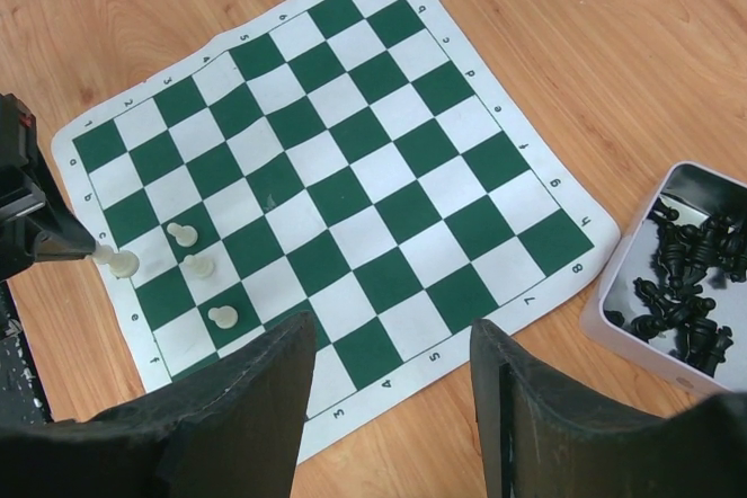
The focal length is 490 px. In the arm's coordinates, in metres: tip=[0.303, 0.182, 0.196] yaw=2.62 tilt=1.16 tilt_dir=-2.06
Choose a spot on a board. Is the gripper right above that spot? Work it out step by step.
Board: pixel (332, 141)
Where the gripper would land: (421, 370)
Gap right in the picture ≈ -0.067 m
Gap up in the picture ≈ 0.173 m
Picture right, in the arm's axes = (cos(yaw), sin(yaw)) = (cos(2.62), sin(2.62)) = (-0.867, 0.498)
Picture up, in the arm's axes = (-sin(yaw), cos(yaw)) = (-0.498, -0.867)
Move = gap right × picture right + gap up × picture up = -0.067 × (-0.867, 0.498) + 0.173 × (-0.498, -0.867) = (-0.028, -0.183) m
New position = tip + move = (0.303, 0.182) + (-0.028, -0.183) = (0.275, -0.001) m
Distance to move = √((-0.028)² + (-0.183)²) = 0.185 m
Lined up (within 0.02 m)? 0.185 ≥ 0.02, so no
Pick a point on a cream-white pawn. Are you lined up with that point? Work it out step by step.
Cream-white pawn: pixel (184, 233)
Where the gripper would land: (421, 370)
Gap right in the picture ≈ -0.172 m
Gap up in the picture ≈ 0.098 m
Picture right, in the arm's axes = (cos(yaw), sin(yaw)) = (cos(2.62), sin(2.62)) = (-0.867, 0.498)
Picture up, in the arm's axes = (-sin(yaw), cos(yaw)) = (-0.498, -0.867)
Move = gap right × picture right + gap up × picture up = -0.172 × (-0.867, 0.498) + 0.098 × (-0.498, -0.867) = (0.100, -0.171) m
New position = tip + move = (0.303, 0.182) + (0.100, -0.171) = (0.403, 0.011) m
Distance to move = √(0.100² + (-0.171)²) = 0.198 m
Lined up (within 0.02 m)? 0.198 ≥ 0.02, so no
